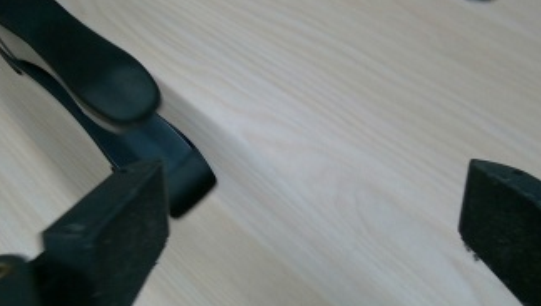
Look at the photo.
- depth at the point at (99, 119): 17.0 centimetres.
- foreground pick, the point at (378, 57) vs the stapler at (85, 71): The stapler at (85, 71).
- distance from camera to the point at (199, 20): 33.1 centimetres.
